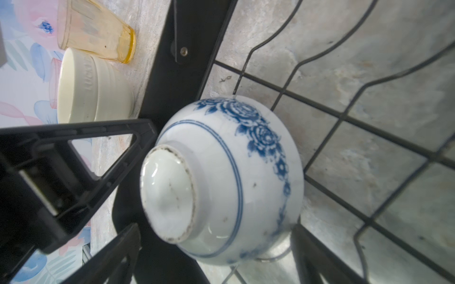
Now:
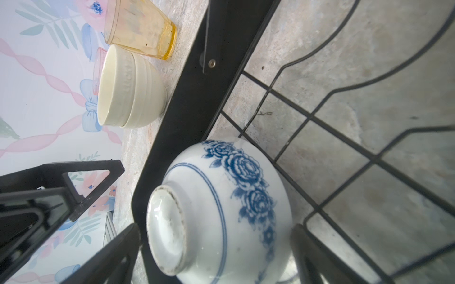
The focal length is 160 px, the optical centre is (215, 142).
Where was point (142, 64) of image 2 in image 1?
[103, 64]
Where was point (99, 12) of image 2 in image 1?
[50, 31]
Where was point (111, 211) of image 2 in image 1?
[87, 244]
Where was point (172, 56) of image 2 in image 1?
[134, 58]
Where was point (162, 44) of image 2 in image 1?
[122, 47]
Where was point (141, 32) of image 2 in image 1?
[98, 34]
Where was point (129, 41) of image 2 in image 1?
[86, 43]
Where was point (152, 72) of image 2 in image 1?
[115, 72]
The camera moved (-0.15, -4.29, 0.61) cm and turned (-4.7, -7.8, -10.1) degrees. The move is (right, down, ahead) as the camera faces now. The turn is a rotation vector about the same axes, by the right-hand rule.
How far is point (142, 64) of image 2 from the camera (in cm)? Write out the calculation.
In image 1: (103, 64)
Lens distortion: small, but non-square pixels can throw off triangulation
Depth by eye ~ 23.1 cm
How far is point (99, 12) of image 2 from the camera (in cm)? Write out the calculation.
In image 1: (50, 31)
Lens distortion: small, but non-square pixels can throw off triangulation
Depth by eye ~ 44.6 cm
